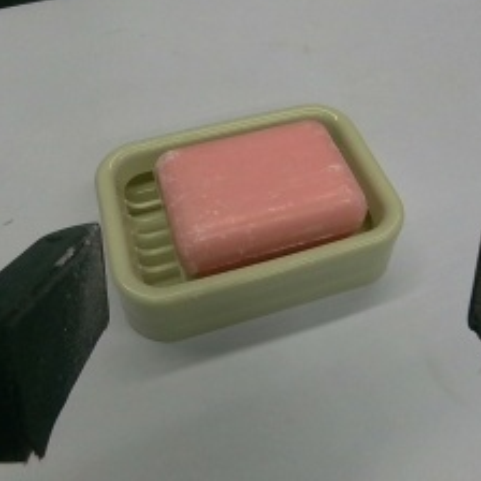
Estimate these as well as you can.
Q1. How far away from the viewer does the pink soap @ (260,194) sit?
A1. The scene depth at the pink soap @ (260,194) is 18.1 cm.

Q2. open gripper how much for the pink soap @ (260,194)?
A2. The real-world width of the pink soap @ (260,194) is close to 5.3 cm.

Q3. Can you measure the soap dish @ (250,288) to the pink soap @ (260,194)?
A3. The 3D distance between the soap dish @ (250,288) and the pink soap @ (260,194) comes to 3.7 cm.

